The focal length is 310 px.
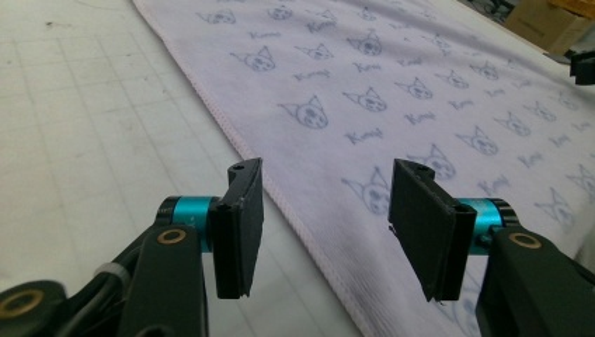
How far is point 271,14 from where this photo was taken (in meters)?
0.27

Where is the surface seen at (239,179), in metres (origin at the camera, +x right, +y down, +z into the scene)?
(-0.017, 0.003, 0.087)

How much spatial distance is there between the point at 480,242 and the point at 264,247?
7.8 cm

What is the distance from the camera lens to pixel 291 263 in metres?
0.12

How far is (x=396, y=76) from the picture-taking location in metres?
0.25

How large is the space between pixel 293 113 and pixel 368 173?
58mm

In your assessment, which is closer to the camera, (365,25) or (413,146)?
(413,146)

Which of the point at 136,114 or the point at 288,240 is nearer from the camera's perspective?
the point at 288,240

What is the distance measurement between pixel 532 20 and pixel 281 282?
9.607ft

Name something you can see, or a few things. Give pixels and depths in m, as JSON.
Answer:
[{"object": "hem", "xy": [232, 132], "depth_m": 0.162}]

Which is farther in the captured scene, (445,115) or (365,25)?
(365,25)

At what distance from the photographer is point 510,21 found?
2338 millimetres

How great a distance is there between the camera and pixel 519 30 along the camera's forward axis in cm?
228.8

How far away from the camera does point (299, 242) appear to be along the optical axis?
0.423 ft

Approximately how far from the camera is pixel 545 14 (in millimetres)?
2132

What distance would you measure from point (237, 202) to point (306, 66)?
0.574 ft

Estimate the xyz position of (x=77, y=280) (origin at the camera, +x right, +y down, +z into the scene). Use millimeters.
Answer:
(-73, 37, 100)

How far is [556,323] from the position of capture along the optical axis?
47 millimetres
